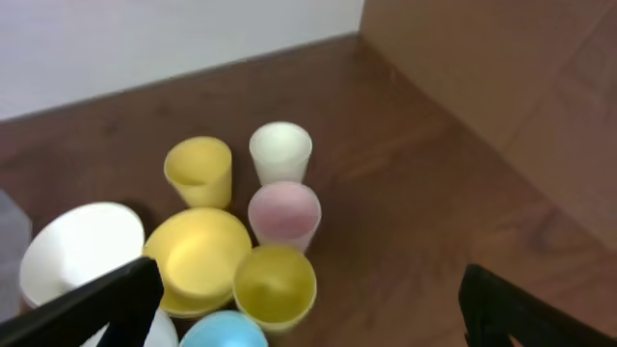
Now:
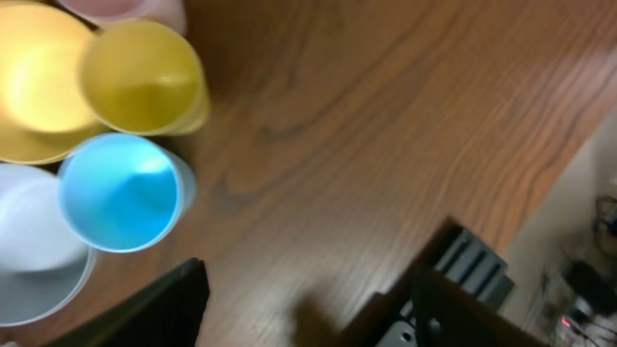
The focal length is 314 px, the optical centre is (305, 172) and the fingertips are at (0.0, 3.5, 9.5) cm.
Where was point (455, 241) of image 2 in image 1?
out of view
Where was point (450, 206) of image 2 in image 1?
out of view
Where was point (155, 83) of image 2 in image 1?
[265, 284]
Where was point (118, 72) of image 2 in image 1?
[255, 272]
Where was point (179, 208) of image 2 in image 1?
out of view
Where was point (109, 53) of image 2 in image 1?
[257, 261]
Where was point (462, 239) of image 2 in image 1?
out of view
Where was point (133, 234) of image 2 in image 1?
out of view
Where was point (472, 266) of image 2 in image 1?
out of view
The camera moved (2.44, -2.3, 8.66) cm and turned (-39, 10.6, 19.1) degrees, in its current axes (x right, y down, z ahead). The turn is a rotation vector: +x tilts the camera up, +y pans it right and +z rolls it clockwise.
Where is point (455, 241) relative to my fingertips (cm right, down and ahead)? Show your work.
In image 1: out of view, so can't triangulate
Depth by eye ~ 29.7 cm
Right of the camera = (x - centre x) * depth / focal length = (455 - 305) * 29.7 / 314 = 14.2 cm
Down from the camera = (y - centre y) * depth / focal length = (241 - 172) * 29.7 / 314 = 6.5 cm
Offset = (right, down, depth) - fingertips = (14.2, 6.5, 29.7) - (0.0, 3.5, 9.5) = (14.2, 3.0, 20.2) cm
Is that point where the fingertips would close? no
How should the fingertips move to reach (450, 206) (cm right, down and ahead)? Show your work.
In image 1: out of view, so can't triangulate
Depth by eye ~ 31.2 cm
Right of the camera ~ 14.5 cm
Down from the camera ~ 3.5 cm
Offset = (right, down, depth) - fingertips = (14.5, 3.5, 31.2) - (0.0, 3.5, 9.5) = (14.5, 0.0, 21.7) cm
Is that point where the fingertips would close? no
